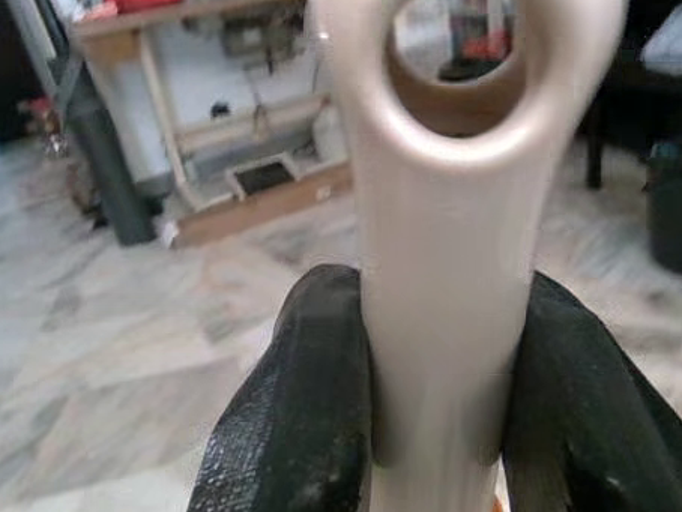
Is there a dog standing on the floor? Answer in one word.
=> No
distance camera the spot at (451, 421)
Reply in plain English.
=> It's roughly 7.8 cm from the lens.
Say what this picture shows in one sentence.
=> Two black gripper fingers hold a smooth beige handle with a hole near its end, above a marble-look floor in a cluttered room.
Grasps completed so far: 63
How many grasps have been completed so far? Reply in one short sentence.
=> So far, 63 grasps have been completed.
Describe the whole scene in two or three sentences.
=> A pale beige handle with a rounded hole is held upright between two dark gripper fingers in the foreground. Behind it is a floor of pale, marble-patterned tiles. A table with light-coloured legs stands in the upper left, with various items on and around it, and darker objects sit along the right edge.
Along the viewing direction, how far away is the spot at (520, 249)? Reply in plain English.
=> Depth: 6.7 cm.
